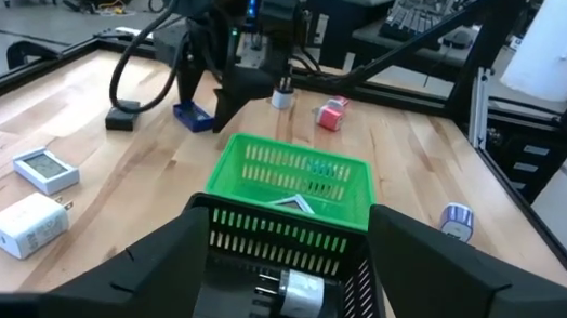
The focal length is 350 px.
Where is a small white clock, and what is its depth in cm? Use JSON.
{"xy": [52, 175], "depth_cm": 34.5}
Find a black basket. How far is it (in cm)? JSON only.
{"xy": [266, 240], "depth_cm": 29.7}
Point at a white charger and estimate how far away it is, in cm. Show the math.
Position in the image: (23, 228)
Endpoints: (20, 201), (44, 245)
Size in pixels = sqrt((44 - 20)^2 + (245 - 201)^2) = 50 px
Physical size: about 4.2 cm
Distance = focal length * physical size / size in pixels = 350 * 4.2 / 50 = 29.4 cm
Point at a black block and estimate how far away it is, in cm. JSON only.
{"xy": [119, 120], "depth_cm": 45.4}
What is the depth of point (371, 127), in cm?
59.1
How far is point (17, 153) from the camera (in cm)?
38.9
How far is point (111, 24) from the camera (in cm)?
364.6
